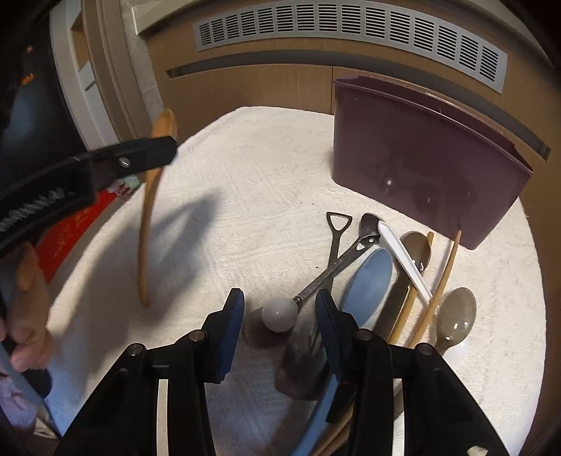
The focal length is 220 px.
### Checking: how far is the white cloth at (245, 182) from the translucent brown spoon at (456, 319) in mm? Reply in plain English.
Around 223 millimetres, point to point.

### Checking: how far is the white plastic spoon at (403, 260) from the spot at (255, 194) in mm? Reply in plain English.
Around 144 millimetres, point to point.

### Checking: how far is the maroon utensil caddy at (421, 165) from the blue spoon at (372, 281) in mm? Reply in plain English.
Around 100 millimetres, point to point.

### Checking: how far is the spot at (132, 281) from the spot at (413, 129) in mm? Reply in plain English.
Around 255 millimetres, point to point.

